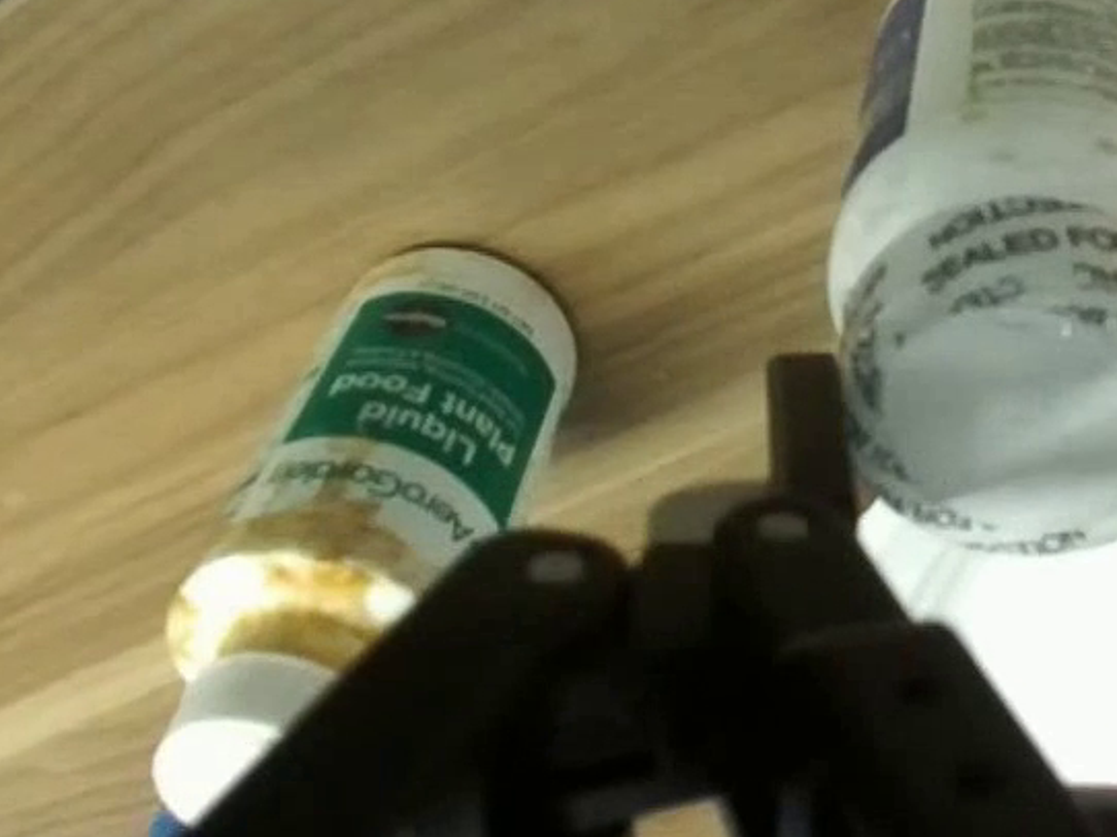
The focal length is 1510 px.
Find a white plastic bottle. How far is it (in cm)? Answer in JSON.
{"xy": [1031, 233], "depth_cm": 15.5}
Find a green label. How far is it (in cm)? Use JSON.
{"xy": [435, 384], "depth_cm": 22.5}
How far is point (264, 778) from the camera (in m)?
0.095
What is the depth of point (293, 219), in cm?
25.7
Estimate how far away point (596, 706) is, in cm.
11.4
